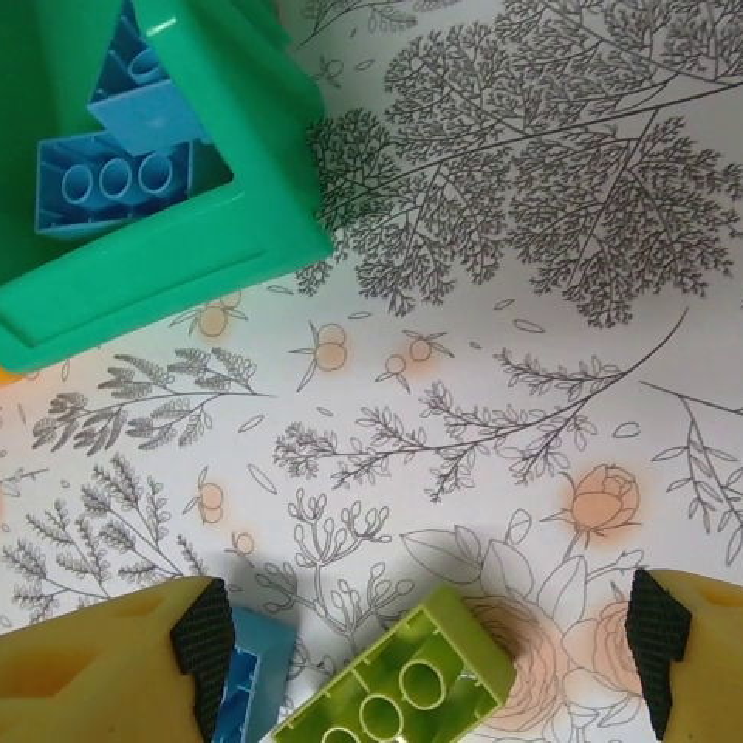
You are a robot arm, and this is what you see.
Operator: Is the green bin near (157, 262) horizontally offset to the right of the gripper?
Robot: no
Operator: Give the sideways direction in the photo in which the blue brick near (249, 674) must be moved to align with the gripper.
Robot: right
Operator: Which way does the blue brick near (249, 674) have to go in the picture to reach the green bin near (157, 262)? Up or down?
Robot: up
